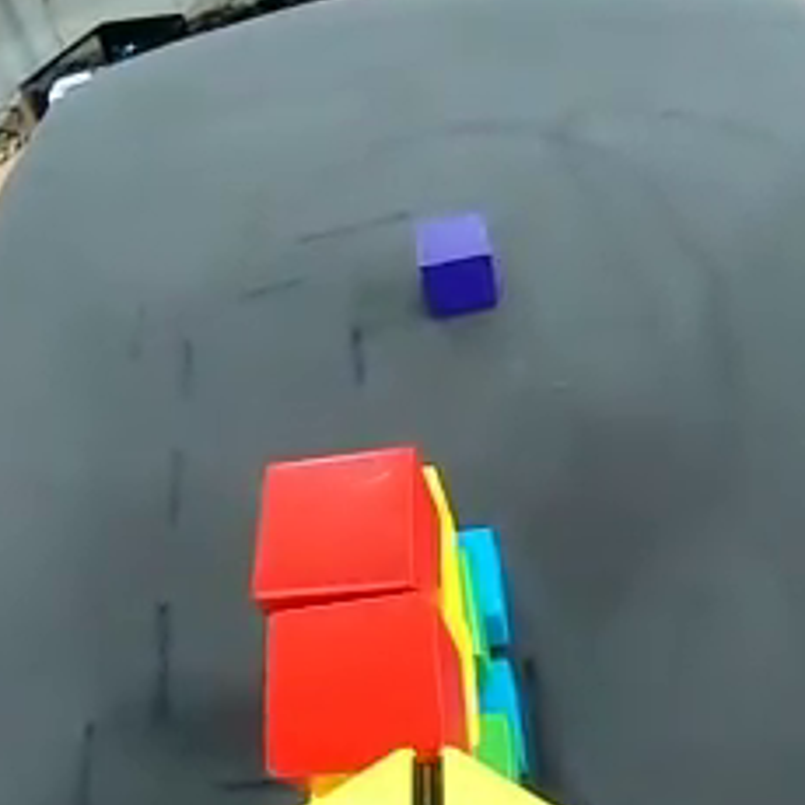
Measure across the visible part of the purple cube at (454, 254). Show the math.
Actual size ≈ 4.1 cm
Endpoints: (450, 219), (463, 313)
Apparent size = sqrt((463 - 450)^2 + (313 - 219)^2) = 95 px
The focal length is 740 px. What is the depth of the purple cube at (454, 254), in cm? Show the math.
Depth = focal length * actual size / apparent size = 740 * 4.1 / 95 = 31.9 cm
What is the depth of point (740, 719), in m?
0.209
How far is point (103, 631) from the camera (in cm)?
26.7
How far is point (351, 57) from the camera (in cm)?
48.4
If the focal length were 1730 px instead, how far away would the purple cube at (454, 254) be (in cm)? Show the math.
Depth = focal length * actual size / apparent size = 1730 * 4.1 / 95 = 74.7 cm
